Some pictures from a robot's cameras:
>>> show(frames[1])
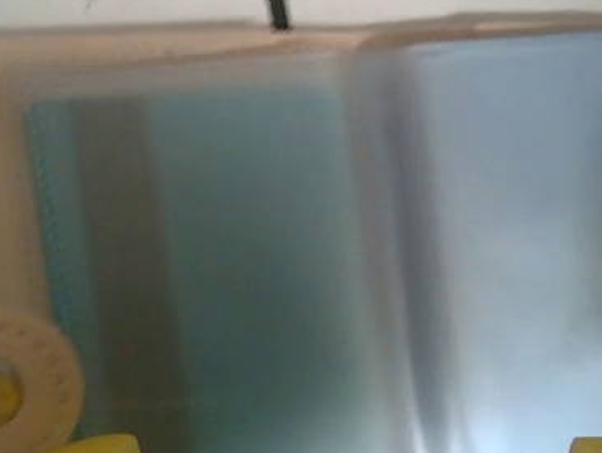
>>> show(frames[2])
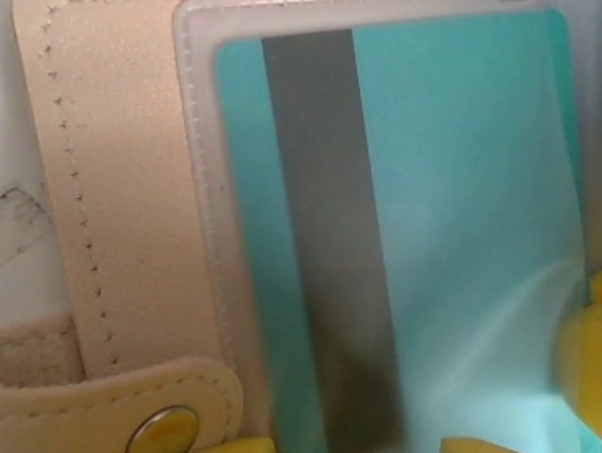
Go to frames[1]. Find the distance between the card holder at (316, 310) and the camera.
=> It's 12.2 cm away.
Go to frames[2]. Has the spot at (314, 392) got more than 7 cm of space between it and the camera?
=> yes
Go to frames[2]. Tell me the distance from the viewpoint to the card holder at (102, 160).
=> Roughly 8.4 cm.
